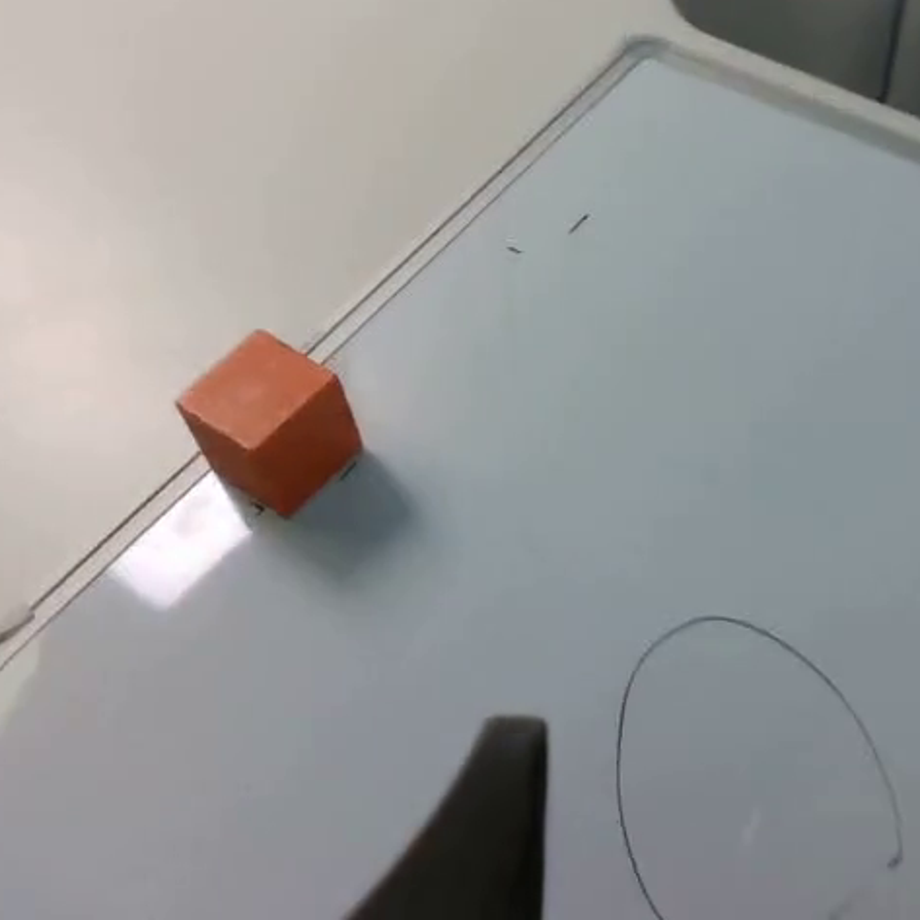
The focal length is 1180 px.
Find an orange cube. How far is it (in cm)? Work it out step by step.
Pixel: (269, 415)
Edges: (218, 363), (327, 479)
Apparent size = √((327 - 218)² + (479 - 363)²) = 159 px
Real size ≈ 6.8 cm
Depth = focal length · real size / apparent size = 1180 · 6.8 / 159 = 50.5 cm
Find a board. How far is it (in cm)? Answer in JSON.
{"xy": [782, 471], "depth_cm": 52.9}
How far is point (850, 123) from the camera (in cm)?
66.3
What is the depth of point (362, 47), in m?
0.726
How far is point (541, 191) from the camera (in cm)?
63.9
